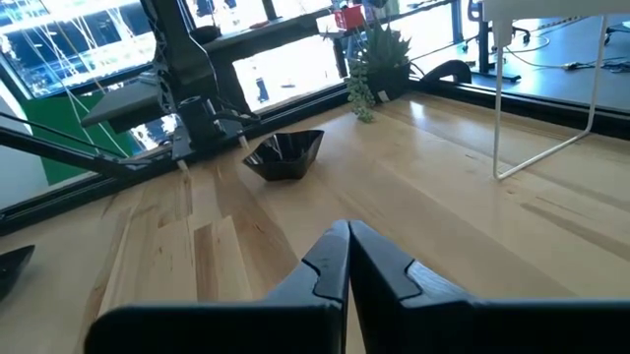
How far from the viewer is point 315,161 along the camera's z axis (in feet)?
1.419

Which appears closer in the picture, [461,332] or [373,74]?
[461,332]

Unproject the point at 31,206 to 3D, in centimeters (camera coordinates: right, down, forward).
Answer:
(-47.3, 4.9, 51.3)

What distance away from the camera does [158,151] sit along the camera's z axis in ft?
1.967

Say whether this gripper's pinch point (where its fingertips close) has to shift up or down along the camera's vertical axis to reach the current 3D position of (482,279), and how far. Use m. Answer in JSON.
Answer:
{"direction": "down", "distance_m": 0.051}

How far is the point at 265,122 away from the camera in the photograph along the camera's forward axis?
0.576m

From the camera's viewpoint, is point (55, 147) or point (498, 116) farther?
point (55, 147)

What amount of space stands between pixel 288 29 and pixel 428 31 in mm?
2973

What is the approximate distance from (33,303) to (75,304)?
0.059 meters

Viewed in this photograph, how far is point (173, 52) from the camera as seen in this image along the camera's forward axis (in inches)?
18.14

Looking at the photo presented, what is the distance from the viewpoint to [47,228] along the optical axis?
0.466 meters

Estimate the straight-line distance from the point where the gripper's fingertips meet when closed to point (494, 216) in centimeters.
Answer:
20.2

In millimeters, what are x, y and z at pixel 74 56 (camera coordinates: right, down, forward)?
(-2243, -1097, 2862)

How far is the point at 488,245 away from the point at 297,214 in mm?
180

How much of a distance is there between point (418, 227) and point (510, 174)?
0.363 feet

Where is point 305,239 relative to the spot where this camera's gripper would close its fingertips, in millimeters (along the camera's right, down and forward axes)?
(-24, 40, 189)

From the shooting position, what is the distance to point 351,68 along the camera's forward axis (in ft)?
1.783

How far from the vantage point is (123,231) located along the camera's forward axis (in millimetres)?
401

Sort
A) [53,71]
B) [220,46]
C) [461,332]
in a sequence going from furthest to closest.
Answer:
1. [53,71]
2. [220,46]
3. [461,332]

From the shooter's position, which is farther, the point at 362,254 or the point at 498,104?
the point at 498,104

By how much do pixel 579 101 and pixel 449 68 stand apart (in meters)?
0.218

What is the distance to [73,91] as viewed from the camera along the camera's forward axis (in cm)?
281.8

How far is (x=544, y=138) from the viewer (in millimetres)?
337

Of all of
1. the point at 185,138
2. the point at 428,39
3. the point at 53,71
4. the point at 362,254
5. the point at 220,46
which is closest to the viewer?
the point at 362,254

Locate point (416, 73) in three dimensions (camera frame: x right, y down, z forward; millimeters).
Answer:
(173, -186, 568)

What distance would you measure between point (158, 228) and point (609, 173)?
46.1 cm

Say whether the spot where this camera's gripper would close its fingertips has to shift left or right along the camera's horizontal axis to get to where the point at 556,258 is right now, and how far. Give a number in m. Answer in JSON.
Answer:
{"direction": "right", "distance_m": 0.149}
